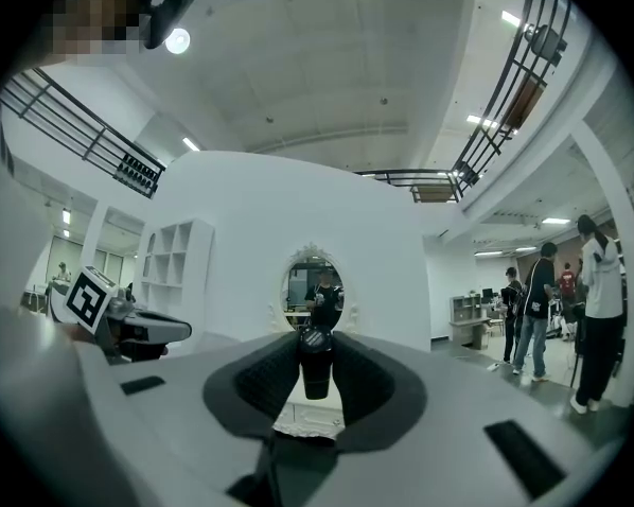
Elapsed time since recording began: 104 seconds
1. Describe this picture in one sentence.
A wide-angle view from a gripper shows its dark jaws in front of a white vanity with an oval mirror, in a large white indoor space with people standing on the right.
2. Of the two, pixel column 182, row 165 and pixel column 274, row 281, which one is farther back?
pixel column 182, row 165
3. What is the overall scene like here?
This is a large, bright indoor space with white walls, a high ceiling and dark railings along an upper level. A gripper faces an ornate oval mirror in front of a white wall, with a white shelf unit to the left. Several people are standing on the right, and another device with a black-and-white square marker is on the left.
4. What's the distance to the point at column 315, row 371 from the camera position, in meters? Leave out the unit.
0.10
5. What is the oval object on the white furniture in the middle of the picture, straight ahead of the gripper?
A mirror with an ornate white frame
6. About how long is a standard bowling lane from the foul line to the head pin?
It is about 18.3 metres, or 60 feet, long.
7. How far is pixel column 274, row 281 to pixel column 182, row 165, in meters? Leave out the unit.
2.79
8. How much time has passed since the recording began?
104 seconds
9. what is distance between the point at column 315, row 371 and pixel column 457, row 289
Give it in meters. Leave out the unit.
4.57
